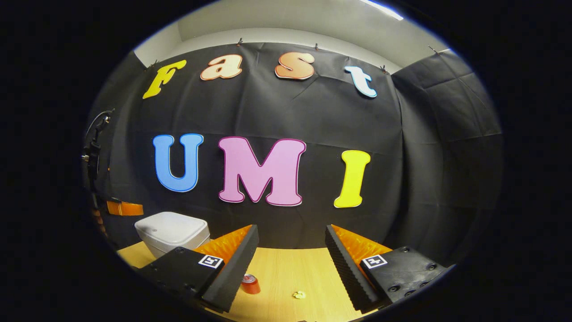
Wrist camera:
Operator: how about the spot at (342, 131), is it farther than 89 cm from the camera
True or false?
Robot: False
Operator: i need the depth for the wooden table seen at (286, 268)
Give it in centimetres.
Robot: Roughly 45.4 cm from the viewpoint.
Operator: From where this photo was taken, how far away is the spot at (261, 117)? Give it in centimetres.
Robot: Its depth is about 55.4 cm.
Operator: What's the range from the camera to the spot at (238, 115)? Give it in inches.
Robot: 21.4 in.
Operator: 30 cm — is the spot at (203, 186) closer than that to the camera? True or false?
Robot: False
